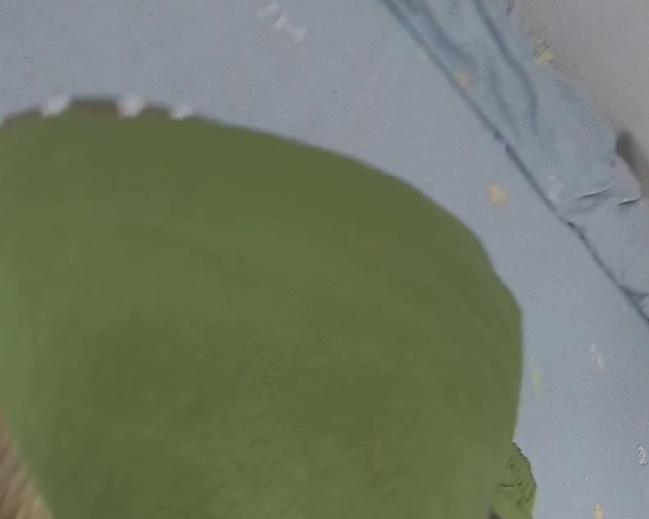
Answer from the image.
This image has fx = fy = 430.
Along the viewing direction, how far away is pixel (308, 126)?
approximately 0.369 m
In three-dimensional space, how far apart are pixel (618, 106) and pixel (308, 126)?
approximately 1.589 m
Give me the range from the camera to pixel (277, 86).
approximately 0.364 m
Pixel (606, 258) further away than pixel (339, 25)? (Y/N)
Y
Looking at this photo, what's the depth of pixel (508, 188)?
approximately 0.555 m
